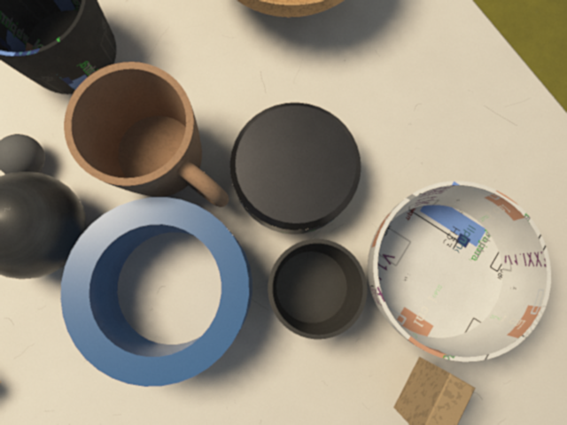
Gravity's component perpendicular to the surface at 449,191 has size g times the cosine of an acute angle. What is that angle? ~85 deg
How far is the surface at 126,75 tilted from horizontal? ~88 deg
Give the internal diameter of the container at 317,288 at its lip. ~0.05 m
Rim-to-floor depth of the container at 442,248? ~0.04 m
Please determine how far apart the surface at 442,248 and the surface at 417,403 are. ~0.10 m
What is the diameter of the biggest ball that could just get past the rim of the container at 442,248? ~0.10 m
